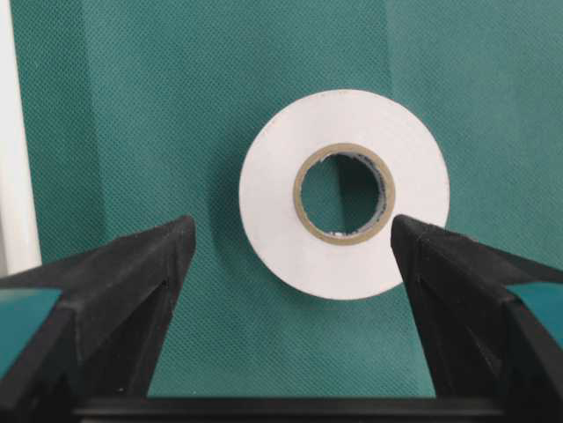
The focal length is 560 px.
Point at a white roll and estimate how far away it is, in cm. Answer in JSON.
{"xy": [362, 125], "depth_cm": 20.1}
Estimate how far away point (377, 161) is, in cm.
20.2
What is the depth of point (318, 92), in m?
0.219
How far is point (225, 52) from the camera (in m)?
0.218
